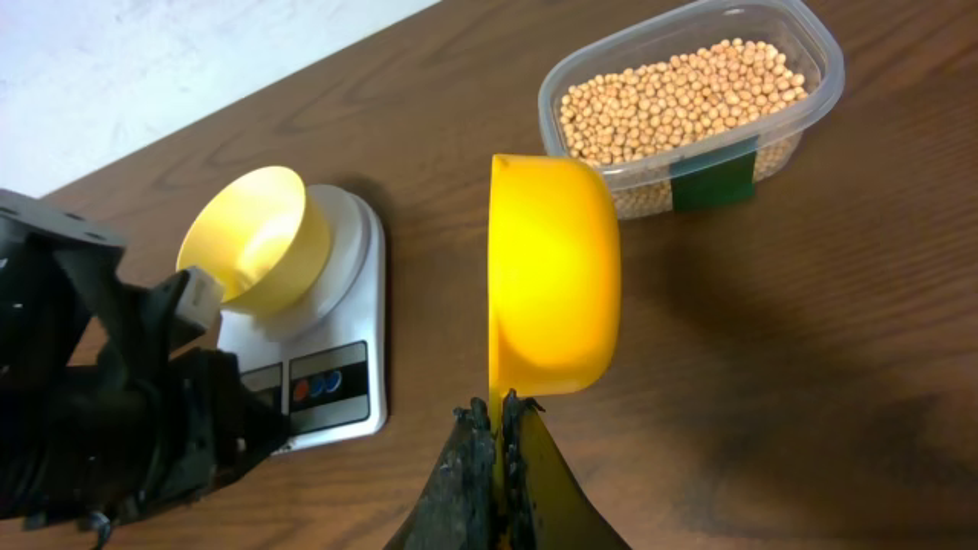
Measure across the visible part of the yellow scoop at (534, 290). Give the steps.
Actual size ≈ 2.8 cm
Edge pixels: (489, 290), (619, 290)
Apparent size = 619 - 489 = 130 px
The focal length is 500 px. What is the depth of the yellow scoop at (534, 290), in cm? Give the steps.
Distance = focal length × actual size / apparent size = 500 × 2.8 / 130 = 10.8 cm
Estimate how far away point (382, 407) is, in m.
0.332
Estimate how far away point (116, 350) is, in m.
0.238
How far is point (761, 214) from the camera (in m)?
0.305
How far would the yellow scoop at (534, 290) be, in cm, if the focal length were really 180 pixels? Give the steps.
Distance = focal length × actual size / apparent size = 180 × 2.8 / 130 = 3.9 cm
